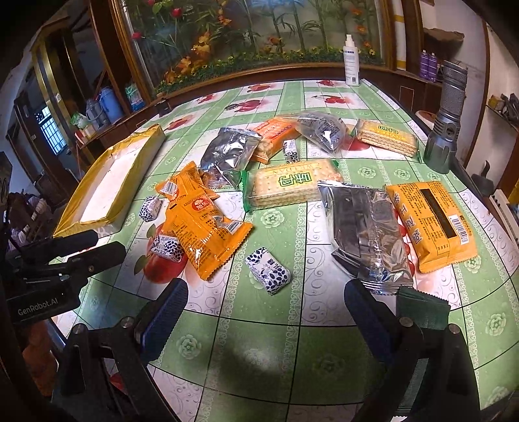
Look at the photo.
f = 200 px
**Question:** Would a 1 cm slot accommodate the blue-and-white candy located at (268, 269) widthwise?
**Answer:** No

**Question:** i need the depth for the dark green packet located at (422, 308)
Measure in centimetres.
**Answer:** About 10.1 cm

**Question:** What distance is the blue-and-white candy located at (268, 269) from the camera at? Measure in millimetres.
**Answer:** About 138 mm

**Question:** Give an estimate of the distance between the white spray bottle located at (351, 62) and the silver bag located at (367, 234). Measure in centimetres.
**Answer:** About 56.4 cm

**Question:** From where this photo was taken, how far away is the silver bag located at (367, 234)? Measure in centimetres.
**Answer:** About 13.1 cm

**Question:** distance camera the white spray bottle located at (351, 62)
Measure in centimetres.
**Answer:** About 39.0 cm

